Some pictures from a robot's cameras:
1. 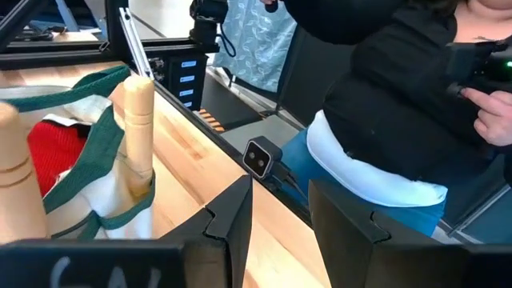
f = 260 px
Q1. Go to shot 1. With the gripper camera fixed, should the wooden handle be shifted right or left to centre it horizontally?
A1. right

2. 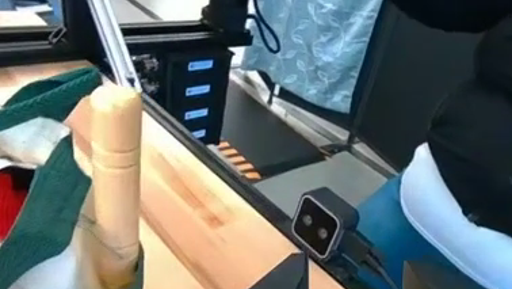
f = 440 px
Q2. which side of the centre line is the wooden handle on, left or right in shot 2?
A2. left

